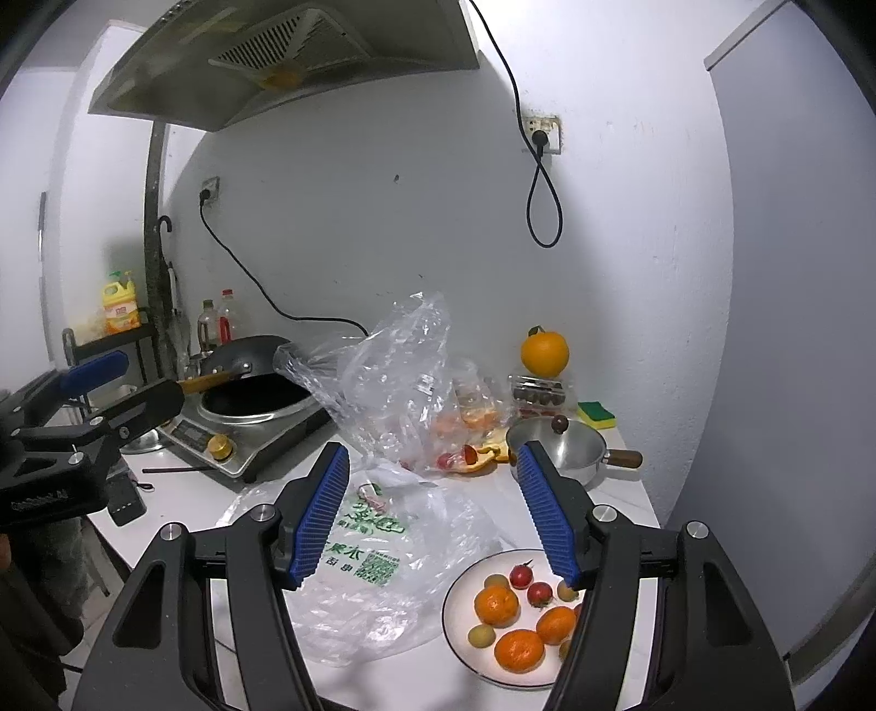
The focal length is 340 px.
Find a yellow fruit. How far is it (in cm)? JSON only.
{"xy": [546, 349], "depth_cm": 60.8}
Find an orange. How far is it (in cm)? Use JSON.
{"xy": [497, 606], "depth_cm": 25.2}
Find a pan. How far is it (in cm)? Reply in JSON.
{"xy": [573, 445], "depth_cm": 52.2}
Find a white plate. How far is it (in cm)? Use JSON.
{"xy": [457, 616], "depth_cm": 26.5}
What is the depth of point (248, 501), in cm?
37.0
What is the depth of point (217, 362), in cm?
62.9
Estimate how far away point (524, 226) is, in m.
0.67
